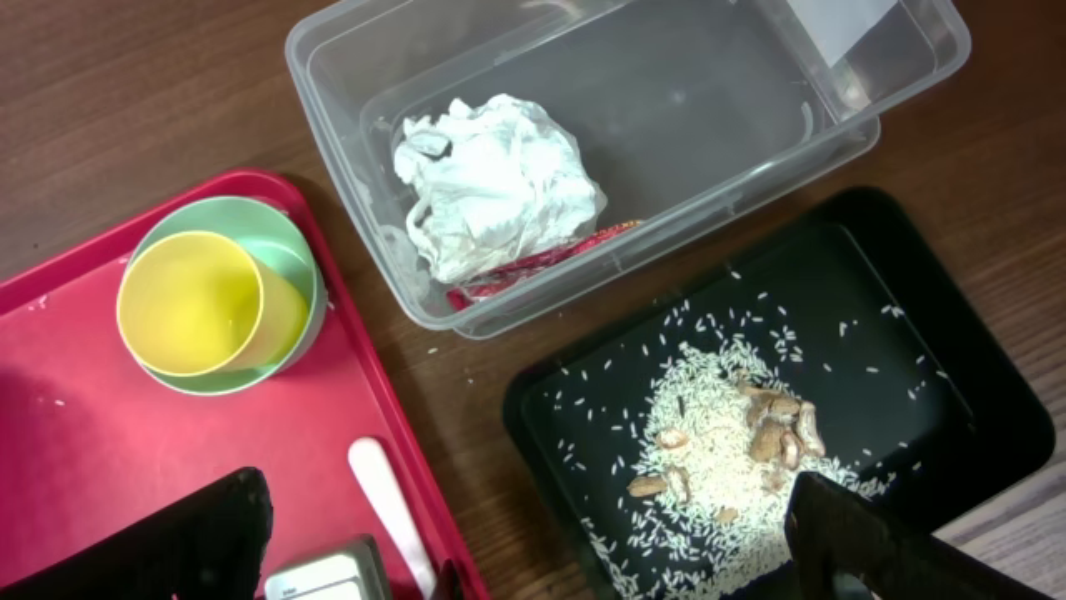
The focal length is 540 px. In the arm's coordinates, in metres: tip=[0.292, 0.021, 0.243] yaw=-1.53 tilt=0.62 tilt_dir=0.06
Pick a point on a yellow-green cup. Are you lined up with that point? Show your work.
Yellow-green cup: at (212, 314)
Going straight down, the gripper lands at: (535, 429)
Gap right in the image ≈ -0.195 m
Gap up in the image ≈ 0.068 m
Image right, in the arm's axes = (cos(yaw), sin(yaw)) = (cos(-1.53), sin(-1.53)) = (0.041, -0.999)
Image up, in the arm's axes = (-sin(yaw), cos(yaw)) = (0.999, 0.041)
Move = gap right × image right + gap up × image up = -0.195 × (0.041, -0.999) + 0.068 × (0.999, 0.041) = (0.060, 0.198) m
New position = tip + move = (0.292, 0.021) + (0.060, 0.198) = (0.352, 0.219) m
Length of the move = √(0.060² + 0.198²) = 0.207 m
Lined up (within 0.02 m)? 0.207 ≥ 0.02, so no
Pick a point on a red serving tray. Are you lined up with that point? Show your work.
Red serving tray: at (117, 444)
Going straight down, the gripper lands at: (535, 429)
Gap right in the image ≈ -0.273 m
Gap up in the image ≈ -0.012 m
Image right, in the arm's axes = (cos(yaw), sin(yaw)) = (cos(-1.53), sin(-1.53)) = (0.041, -0.999)
Image up, in the arm's axes = (-sin(yaw), cos(yaw)) = (0.999, 0.041)
Move = gap right × image right + gap up × image up = -0.273 × (0.041, -0.999) + (-0.012) × (0.999, 0.041) = (-0.023, 0.272) m
New position = tip + move = (0.292, 0.021) + (-0.023, 0.272) = (0.269, 0.293) m
Length of the move = √((-0.023)² + 0.272²) = 0.273 m
Lined up (within 0.02 m)? 0.273 ≥ 0.02, so no
